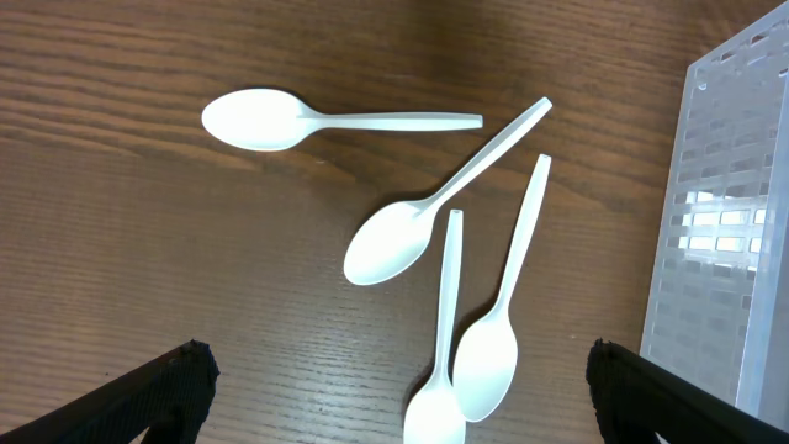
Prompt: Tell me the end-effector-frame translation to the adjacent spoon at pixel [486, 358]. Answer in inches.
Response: right 2.2; down 4.4; forward 4.5

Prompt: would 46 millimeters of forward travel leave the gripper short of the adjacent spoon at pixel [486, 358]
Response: yes

